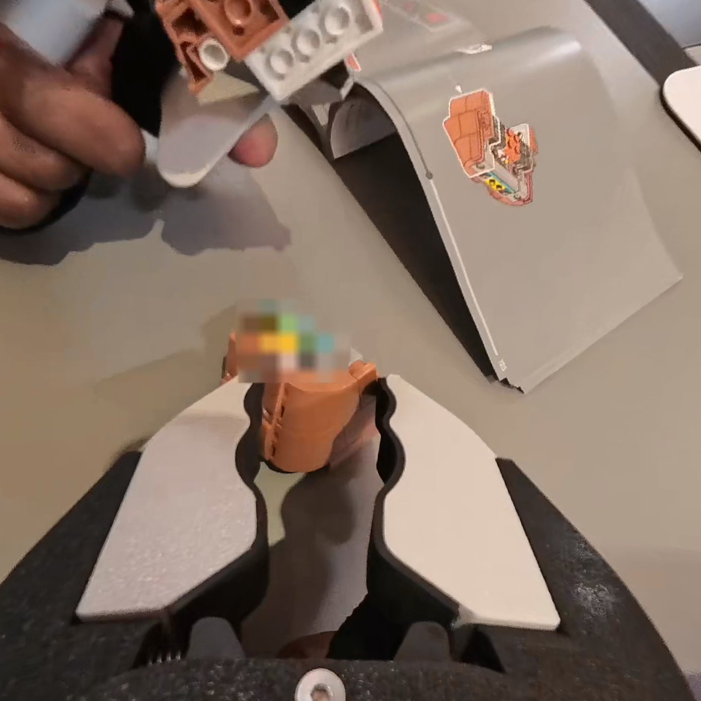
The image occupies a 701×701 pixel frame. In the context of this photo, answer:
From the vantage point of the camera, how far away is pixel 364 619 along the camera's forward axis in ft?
0.455

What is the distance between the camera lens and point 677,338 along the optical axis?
22.8cm

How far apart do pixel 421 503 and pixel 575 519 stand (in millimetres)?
129

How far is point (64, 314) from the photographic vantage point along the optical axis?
0.553 ft

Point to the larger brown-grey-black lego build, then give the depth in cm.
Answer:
(254, 1), 10.1 cm

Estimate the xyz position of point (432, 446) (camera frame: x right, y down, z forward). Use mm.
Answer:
(19, 24, 96)

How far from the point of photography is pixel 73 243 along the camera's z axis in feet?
0.604

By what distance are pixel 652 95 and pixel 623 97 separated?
2.4cm

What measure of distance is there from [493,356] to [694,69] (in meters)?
0.291

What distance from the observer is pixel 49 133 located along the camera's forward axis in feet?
0.437

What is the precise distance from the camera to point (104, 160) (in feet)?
0.477

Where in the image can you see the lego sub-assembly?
(303,425)

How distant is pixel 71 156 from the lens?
0.146 metres

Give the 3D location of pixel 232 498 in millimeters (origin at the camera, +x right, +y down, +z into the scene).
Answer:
(-23, 30, 77)

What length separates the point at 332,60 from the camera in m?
0.116

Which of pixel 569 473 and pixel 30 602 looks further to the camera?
pixel 569 473

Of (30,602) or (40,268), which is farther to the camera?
(40,268)

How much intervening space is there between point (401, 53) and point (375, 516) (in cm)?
26.8
